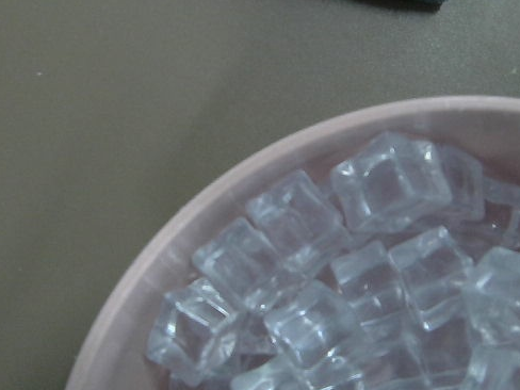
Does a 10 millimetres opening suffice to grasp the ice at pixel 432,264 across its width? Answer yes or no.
no
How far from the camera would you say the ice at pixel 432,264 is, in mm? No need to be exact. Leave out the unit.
165
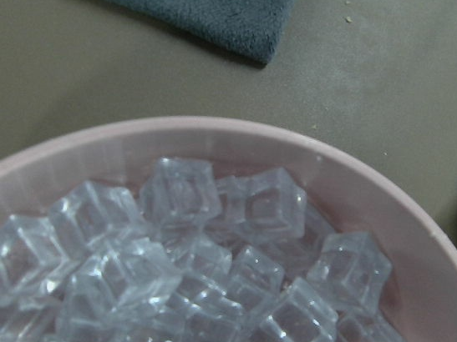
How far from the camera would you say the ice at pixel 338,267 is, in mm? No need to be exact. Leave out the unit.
172
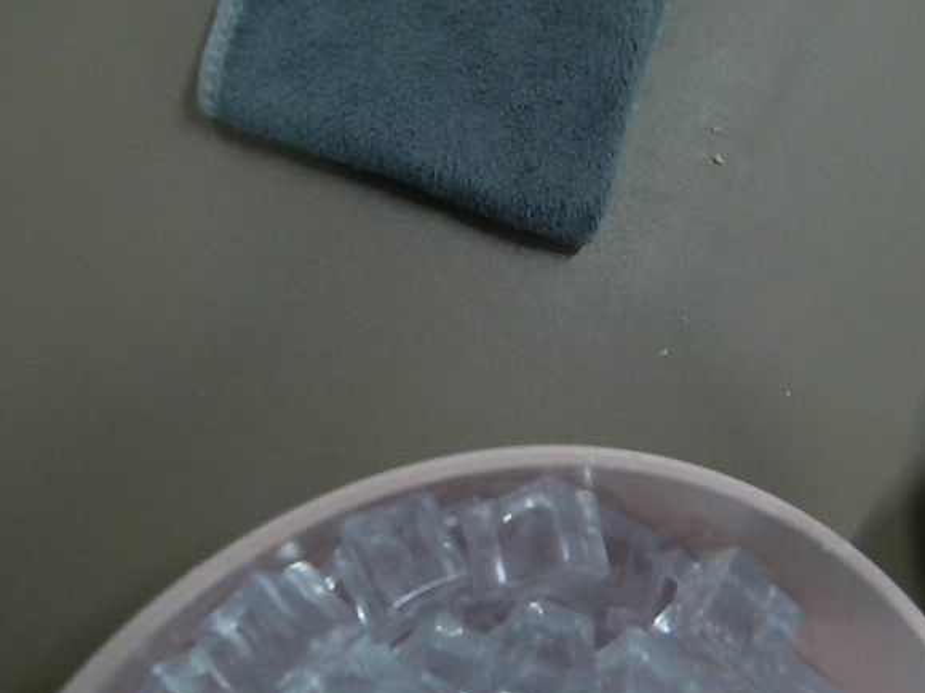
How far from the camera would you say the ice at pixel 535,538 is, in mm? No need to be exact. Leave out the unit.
175
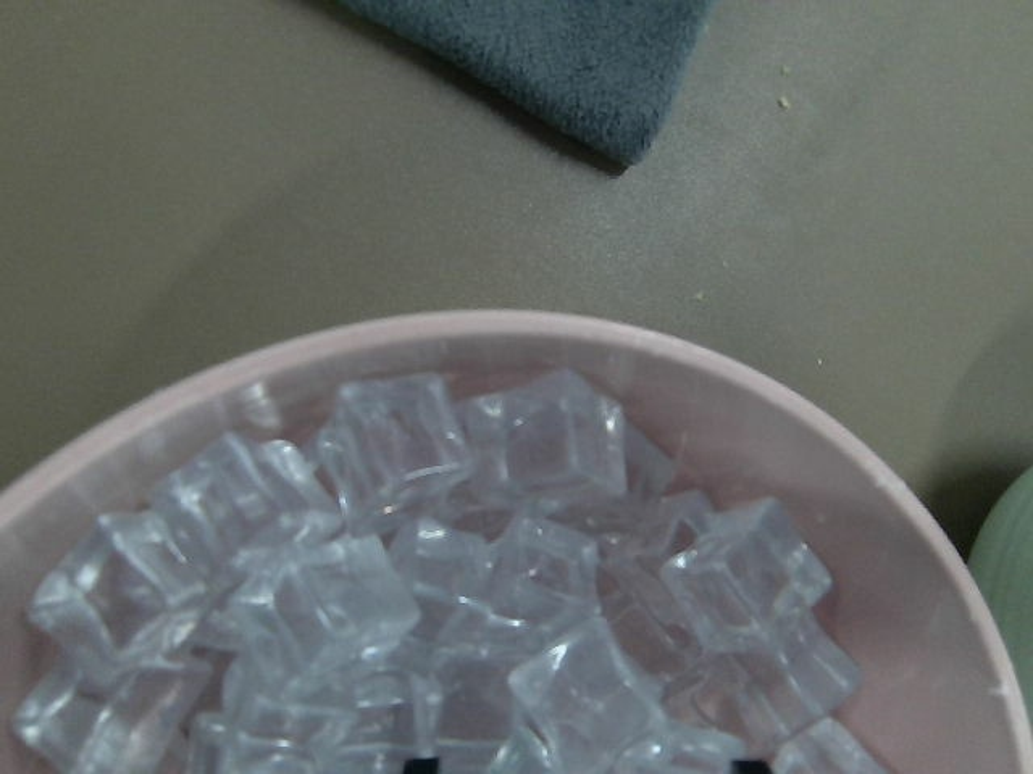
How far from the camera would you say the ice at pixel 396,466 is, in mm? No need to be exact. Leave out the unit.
160
